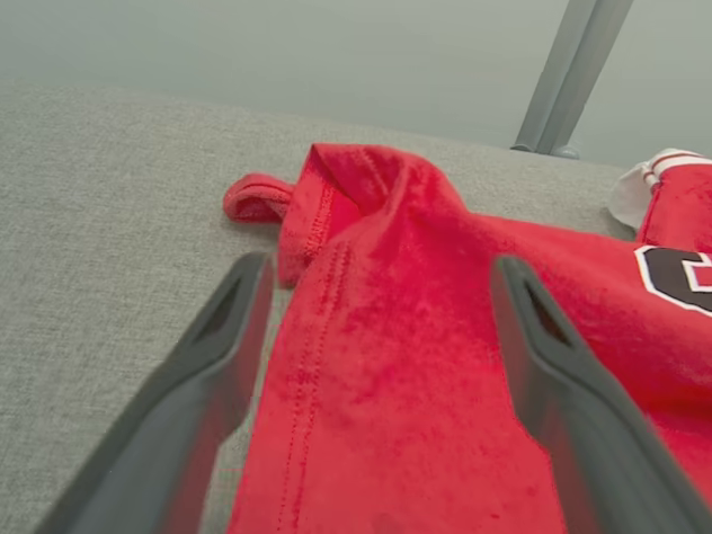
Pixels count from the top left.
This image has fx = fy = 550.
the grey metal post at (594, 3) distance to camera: 59 cm
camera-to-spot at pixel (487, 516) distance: 16 cm
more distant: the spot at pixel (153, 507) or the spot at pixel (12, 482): the spot at pixel (12, 482)
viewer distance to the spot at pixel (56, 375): 18 cm
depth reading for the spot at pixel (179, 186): 27 cm
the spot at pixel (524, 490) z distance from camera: 17 cm
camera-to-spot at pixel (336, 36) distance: 61 cm
